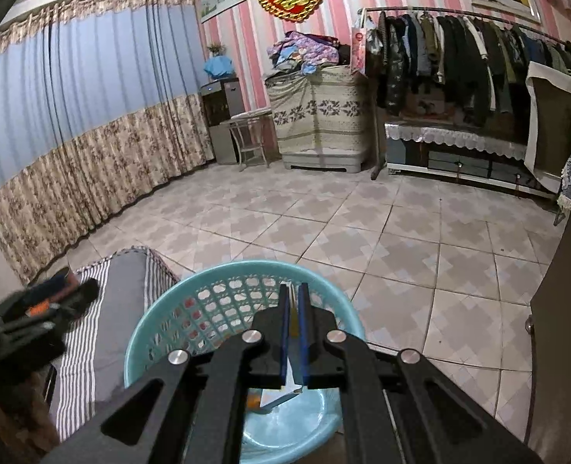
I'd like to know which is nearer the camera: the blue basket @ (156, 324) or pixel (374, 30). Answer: The nearer to the camera, of the blue basket @ (156, 324) and pixel (374, 30), is the blue basket @ (156, 324).
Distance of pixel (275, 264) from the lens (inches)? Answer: The distance from the camera to pixel (275, 264) is 11.4 in.
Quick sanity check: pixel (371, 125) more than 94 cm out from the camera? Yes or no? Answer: yes
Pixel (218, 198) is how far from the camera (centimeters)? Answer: The depth of pixel (218, 198) is 185.1 cm.
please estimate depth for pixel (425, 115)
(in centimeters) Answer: From the viewpoint of this photo, pixel (425, 115) is 153.3 cm away.
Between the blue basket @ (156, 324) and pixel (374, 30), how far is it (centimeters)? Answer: The straight-line distance between pixel (374, 30) and the blue basket @ (156, 324) is 183.5 cm.
